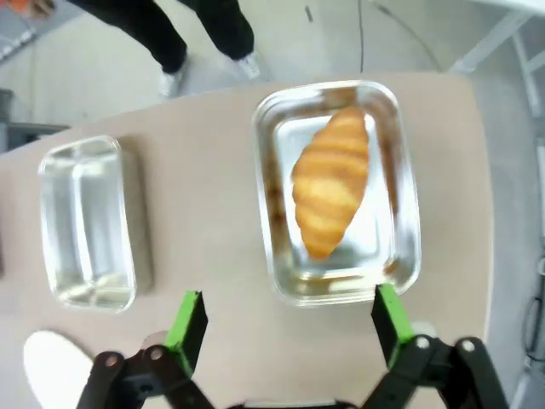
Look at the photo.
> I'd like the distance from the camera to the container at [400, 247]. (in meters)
About 0.274 meters
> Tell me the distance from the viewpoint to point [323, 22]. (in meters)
About 1.130 meters
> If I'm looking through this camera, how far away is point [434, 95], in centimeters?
About 27.9 centimeters
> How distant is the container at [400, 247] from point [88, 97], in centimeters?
About 164.2 centimeters
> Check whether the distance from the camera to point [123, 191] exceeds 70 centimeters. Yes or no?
No
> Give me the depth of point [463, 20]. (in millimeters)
About 1031 millimeters
